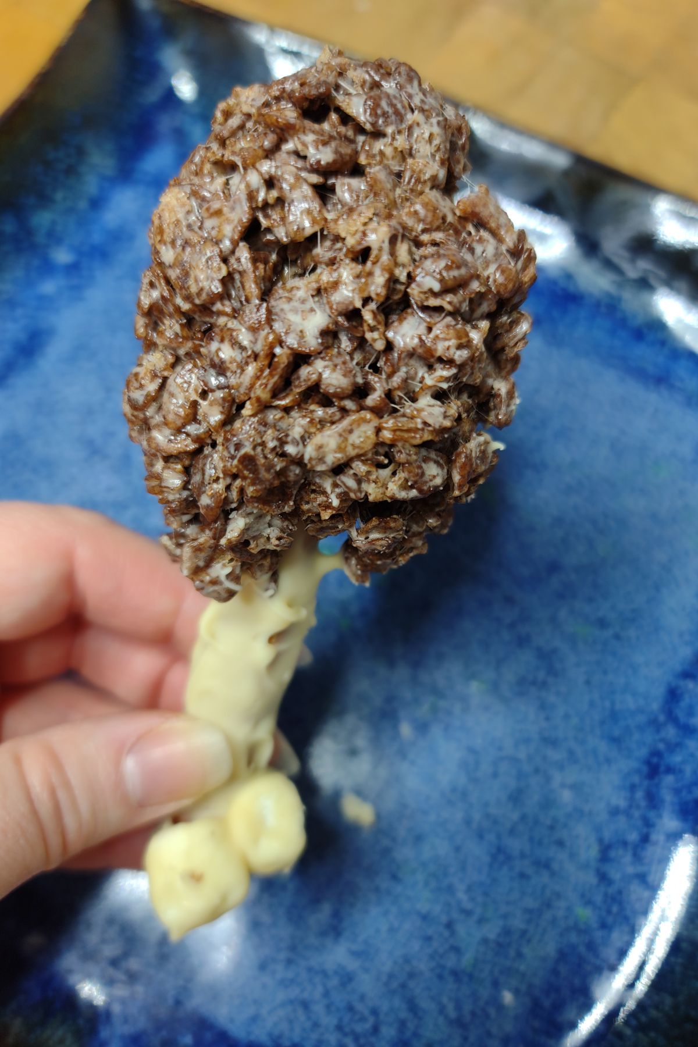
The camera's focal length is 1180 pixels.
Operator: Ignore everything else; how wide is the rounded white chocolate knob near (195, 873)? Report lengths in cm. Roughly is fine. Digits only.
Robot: 2
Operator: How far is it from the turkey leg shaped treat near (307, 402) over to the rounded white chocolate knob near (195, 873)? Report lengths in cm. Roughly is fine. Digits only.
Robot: 9
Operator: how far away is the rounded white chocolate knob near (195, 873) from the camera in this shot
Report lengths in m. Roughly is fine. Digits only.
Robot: 0.20
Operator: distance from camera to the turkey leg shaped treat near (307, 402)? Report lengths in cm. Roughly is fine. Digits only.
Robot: 15
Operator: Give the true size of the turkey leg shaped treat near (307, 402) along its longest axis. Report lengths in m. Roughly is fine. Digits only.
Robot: 0.12
